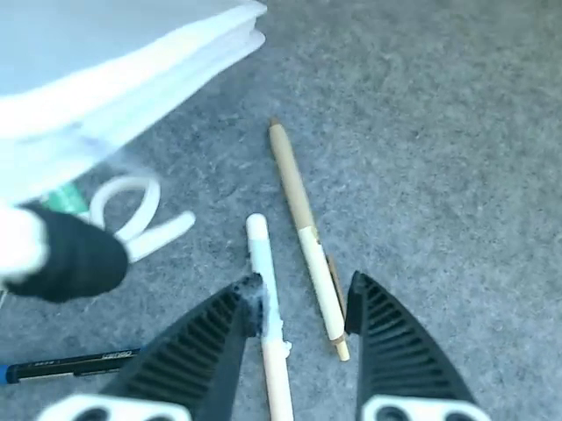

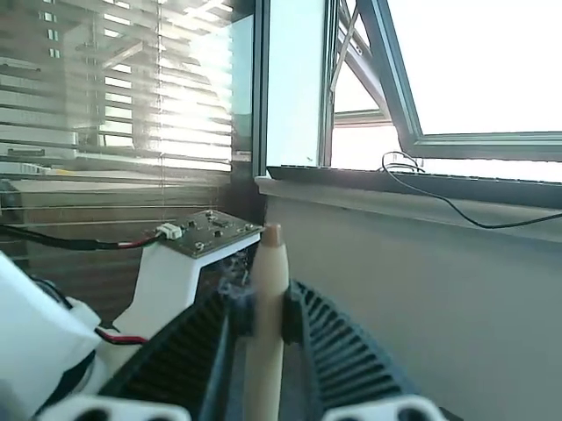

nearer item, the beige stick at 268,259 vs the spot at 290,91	the beige stick at 268,259
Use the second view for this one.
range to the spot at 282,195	70.6 cm
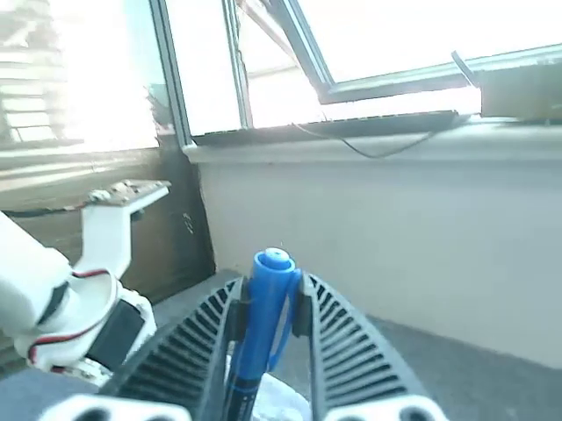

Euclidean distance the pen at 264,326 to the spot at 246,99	88.8 cm
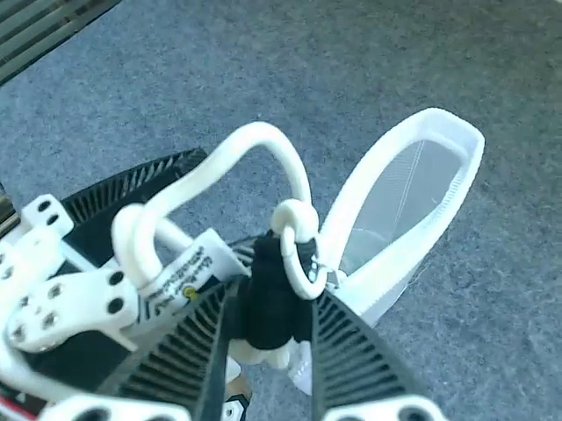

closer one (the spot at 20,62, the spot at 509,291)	the spot at 509,291
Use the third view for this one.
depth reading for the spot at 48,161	67.6 cm
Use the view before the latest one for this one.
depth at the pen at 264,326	13.0 cm
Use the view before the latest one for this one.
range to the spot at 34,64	65.2 cm
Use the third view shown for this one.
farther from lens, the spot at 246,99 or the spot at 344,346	the spot at 246,99
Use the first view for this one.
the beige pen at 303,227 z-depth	22.8 cm
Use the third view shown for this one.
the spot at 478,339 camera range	51.6 cm
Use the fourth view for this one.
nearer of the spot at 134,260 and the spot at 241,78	the spot at 134,260
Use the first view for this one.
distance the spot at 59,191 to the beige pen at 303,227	13.5 cm
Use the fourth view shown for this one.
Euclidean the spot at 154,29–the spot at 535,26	45.7 cm
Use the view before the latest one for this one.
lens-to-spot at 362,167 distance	57.1 cm
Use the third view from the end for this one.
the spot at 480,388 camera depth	47.6 cm
